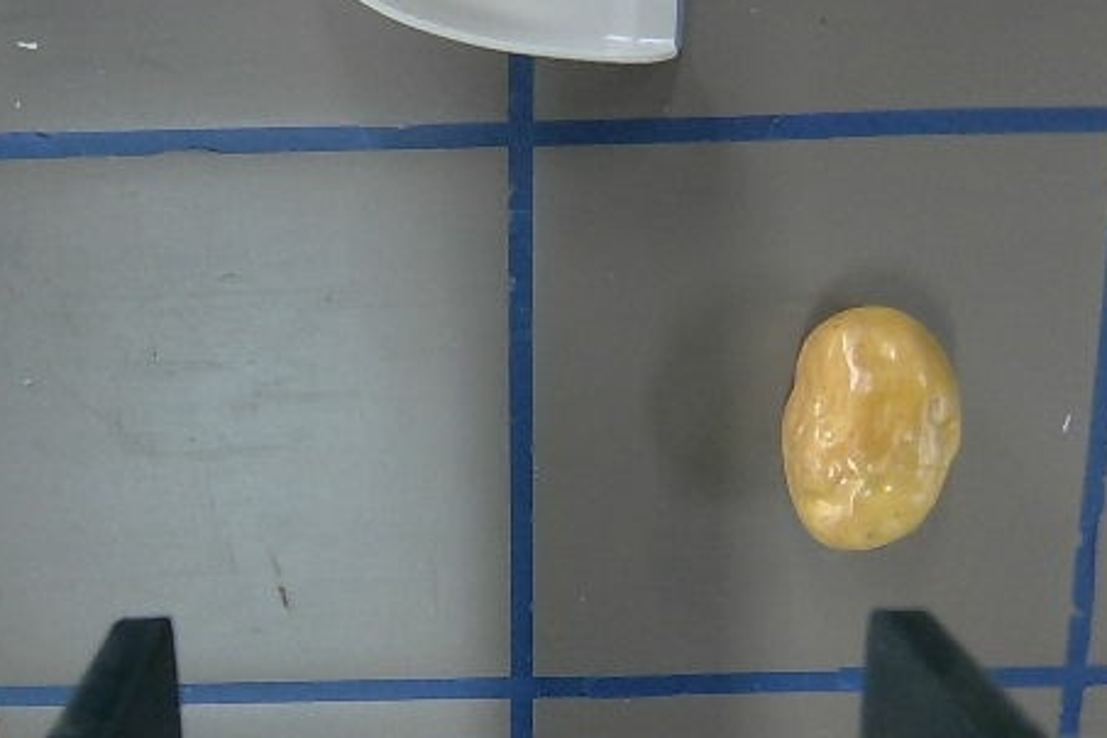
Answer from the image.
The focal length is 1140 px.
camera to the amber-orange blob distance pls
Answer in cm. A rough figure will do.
Looks like 42 cm.
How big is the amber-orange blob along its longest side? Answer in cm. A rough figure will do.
I'd put the amber-orange blob at 9 cm.
